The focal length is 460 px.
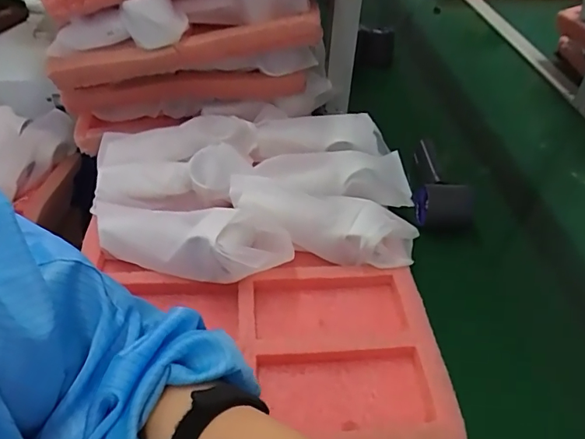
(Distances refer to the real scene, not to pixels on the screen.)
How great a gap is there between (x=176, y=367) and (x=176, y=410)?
0.080 ft

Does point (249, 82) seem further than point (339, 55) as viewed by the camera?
No

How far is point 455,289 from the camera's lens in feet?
2.368

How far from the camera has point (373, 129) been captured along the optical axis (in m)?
0.591

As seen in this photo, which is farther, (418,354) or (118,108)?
(118,108)

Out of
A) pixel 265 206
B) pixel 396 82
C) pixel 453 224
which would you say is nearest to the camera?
pixel 265 206

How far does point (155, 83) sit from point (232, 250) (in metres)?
0.326

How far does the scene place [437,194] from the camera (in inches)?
21.87

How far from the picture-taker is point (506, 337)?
2.306 feet

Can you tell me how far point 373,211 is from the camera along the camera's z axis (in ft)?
1.570

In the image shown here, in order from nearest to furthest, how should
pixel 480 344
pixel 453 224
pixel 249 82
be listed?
pixel 453 224 → pixel 249 82 → pixel 480 344

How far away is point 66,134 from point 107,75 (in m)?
0.211

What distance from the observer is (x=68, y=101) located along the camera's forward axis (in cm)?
62.3

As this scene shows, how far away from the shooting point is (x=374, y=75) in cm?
104.5

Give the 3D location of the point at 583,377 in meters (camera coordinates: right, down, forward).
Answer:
(0.410, 0.223, 0.653)

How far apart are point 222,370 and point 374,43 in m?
0.792

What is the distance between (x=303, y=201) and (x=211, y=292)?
0.431 ft

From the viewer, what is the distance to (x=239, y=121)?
1.913 ft

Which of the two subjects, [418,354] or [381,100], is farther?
[381,100]

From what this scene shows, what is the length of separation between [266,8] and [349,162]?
0.202 m

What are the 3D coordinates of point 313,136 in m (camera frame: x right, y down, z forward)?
(0.026, -0.106, 0.594)

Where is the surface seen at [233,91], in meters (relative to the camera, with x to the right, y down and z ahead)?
(-0.080, -0.175, 0.633)

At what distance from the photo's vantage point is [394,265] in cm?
47.3
